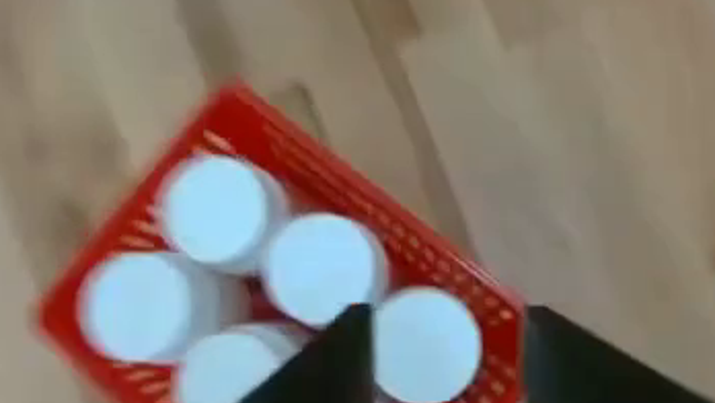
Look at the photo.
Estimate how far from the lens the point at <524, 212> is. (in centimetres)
28.1 cm.
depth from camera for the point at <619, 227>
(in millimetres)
276 mm.
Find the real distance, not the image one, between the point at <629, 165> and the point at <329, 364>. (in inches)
9.2 in.
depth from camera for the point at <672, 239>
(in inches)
10.7 in.
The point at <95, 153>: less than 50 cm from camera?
Yes.
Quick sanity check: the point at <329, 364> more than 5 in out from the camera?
No.
